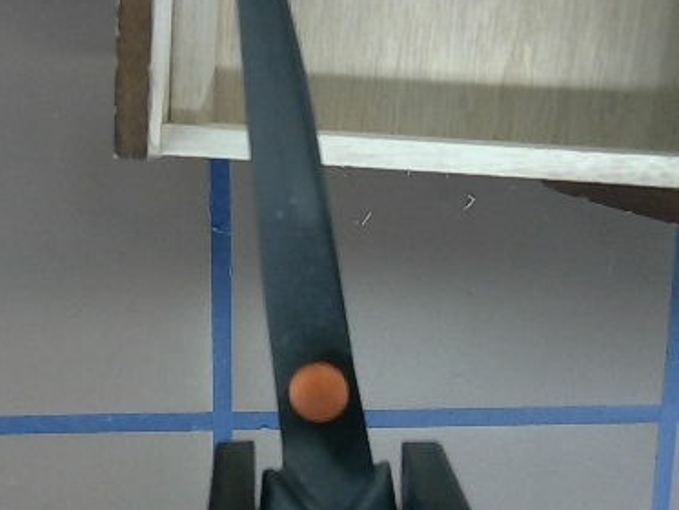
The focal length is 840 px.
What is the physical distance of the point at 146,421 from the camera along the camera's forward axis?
1.380 ft

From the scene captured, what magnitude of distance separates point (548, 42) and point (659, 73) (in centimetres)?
4.1

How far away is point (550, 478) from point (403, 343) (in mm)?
111

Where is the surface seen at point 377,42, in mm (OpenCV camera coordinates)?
(13, -74, 294)

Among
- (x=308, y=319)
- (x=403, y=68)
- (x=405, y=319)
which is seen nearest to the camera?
(x=308, y=319)

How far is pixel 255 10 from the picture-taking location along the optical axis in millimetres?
149

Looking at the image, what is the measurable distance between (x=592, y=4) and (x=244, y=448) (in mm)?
217

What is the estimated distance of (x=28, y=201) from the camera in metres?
0.40

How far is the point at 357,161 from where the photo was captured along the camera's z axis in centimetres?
27.1

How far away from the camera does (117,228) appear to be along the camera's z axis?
404mm

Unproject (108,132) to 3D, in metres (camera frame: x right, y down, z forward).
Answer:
(-0.111, -0.059, 0.396)

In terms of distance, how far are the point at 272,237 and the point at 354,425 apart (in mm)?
35

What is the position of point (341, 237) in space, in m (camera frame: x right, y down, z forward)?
(0.001, -0.009, 0.422)

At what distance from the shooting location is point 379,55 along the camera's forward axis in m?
0.29

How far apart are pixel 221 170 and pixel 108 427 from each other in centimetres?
14.2

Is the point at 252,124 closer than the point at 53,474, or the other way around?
the point at 252,124

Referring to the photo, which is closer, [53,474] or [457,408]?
[53,474]

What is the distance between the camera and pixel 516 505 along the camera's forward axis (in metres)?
0.46

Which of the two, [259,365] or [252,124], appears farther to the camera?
[259,365]

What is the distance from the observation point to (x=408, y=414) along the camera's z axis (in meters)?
0.44

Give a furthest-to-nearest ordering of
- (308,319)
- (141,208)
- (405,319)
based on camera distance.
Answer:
(405,319) > (141,208) > (308,319)

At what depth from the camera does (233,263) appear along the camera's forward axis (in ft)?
1.36

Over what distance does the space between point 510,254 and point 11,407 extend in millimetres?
263
